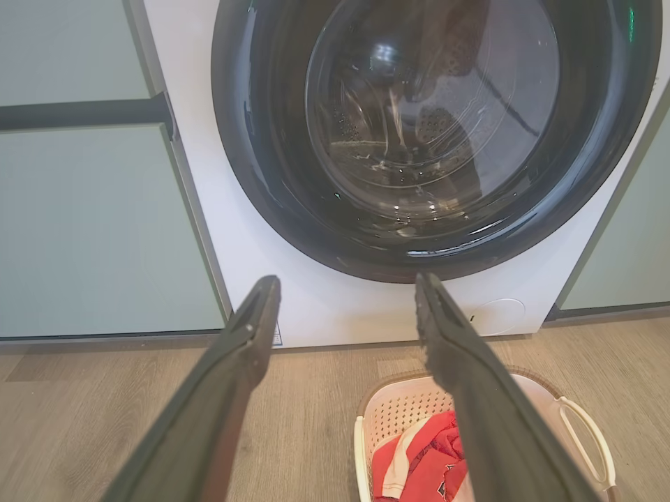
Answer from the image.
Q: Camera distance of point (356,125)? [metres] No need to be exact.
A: I'd say 0.42 m.
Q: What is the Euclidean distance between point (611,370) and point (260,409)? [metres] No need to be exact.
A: Around 0.69 m.
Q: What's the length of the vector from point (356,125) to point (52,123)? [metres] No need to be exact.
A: Approximately 0.35 m.
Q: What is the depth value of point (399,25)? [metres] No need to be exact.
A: Depth: 0.35 m.
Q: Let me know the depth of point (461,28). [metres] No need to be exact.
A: Maybe 0.36 m.
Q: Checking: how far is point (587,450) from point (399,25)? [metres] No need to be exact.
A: approx 0.57 m
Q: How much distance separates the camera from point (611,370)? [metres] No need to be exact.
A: The depth is 0.65 m.
